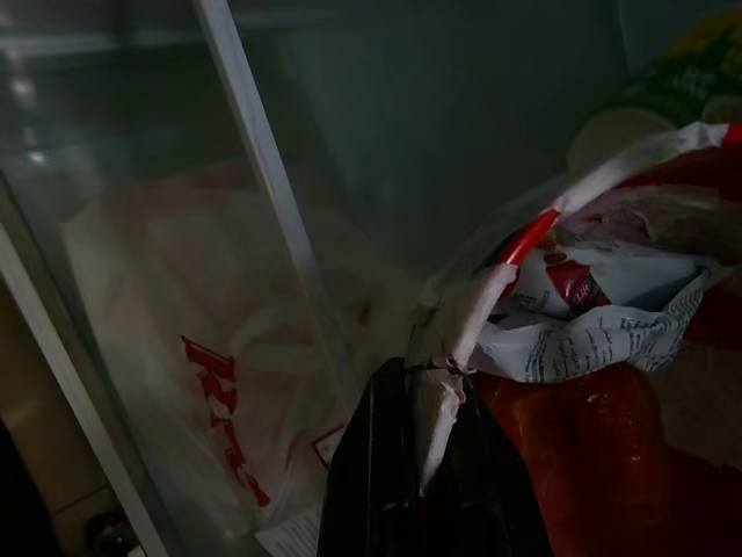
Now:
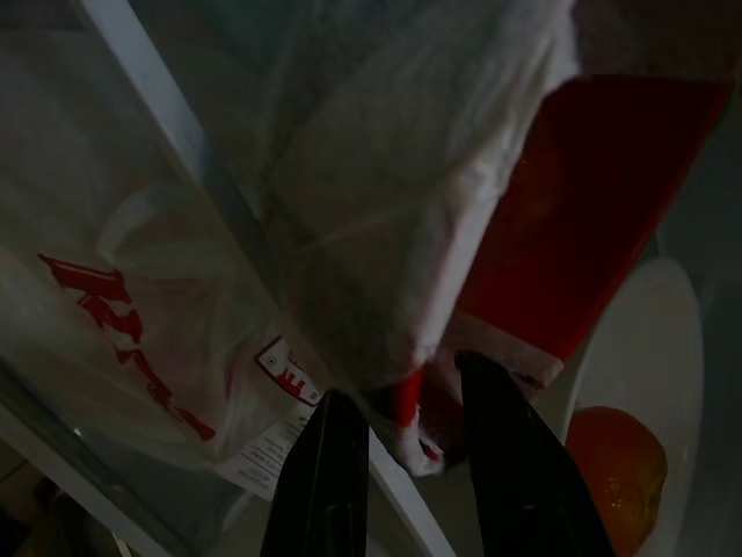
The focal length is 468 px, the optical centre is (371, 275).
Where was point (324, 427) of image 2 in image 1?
on the gripper
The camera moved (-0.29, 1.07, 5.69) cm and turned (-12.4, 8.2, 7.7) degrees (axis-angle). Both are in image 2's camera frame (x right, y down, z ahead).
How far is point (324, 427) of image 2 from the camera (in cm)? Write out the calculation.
In image 1: it moves with the camera, so can't triangulate
Estimated depth ≈ 8.0 cm
